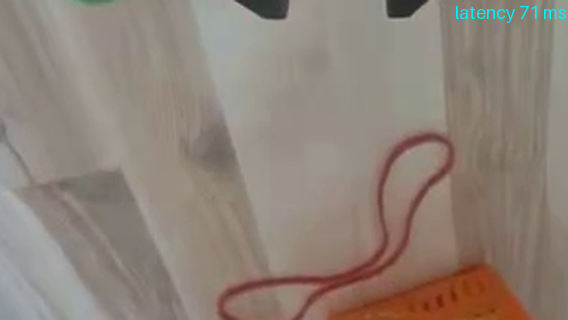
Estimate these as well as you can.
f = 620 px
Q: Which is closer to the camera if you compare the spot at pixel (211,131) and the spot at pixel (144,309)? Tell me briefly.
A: The spot at pixel (211,131) is closer.
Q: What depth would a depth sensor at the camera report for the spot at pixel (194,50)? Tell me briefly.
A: Somewhere near 22.8 centimetres.
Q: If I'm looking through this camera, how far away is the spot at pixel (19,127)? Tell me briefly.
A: Depth: 24.4 centimetres.
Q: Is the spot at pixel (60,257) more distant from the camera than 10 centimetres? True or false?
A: True.
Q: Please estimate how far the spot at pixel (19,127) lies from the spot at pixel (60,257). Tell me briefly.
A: Approximately 6.6 centimetres.
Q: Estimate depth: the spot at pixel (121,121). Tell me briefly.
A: That's 24.5 centimetres.
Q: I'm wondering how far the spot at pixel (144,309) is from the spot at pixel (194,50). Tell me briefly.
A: Just about 13.6 centimetres.
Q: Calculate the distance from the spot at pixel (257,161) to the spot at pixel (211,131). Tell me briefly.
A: My estimate is 2.3 centimetres.
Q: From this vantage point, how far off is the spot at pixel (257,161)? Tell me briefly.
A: Maybe 26.0 centimetres.
